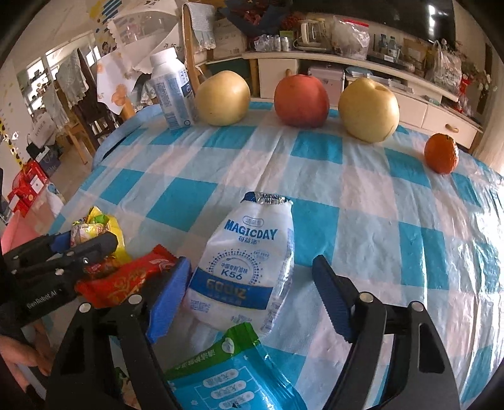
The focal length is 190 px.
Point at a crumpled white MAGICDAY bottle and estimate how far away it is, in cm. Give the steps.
Position in the image: (249, 264)
Edges: (206, 243), (291, 280)
Apparent size = sqrt((291 - 206)^2 + (280 - 243)^2) = 93 px
Actual size ≈ 5.4 cm
Depth = focal length * actual size / apparent size = 190 * 5.4 / 93 = 11.0 cm
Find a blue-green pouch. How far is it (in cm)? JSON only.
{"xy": [232, 375], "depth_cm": 6.4}
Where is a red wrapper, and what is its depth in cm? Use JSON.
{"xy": [123, 281], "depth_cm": 9.7}
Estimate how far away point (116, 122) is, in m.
1.012
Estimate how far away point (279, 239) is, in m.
0.111
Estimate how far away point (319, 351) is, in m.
0.085
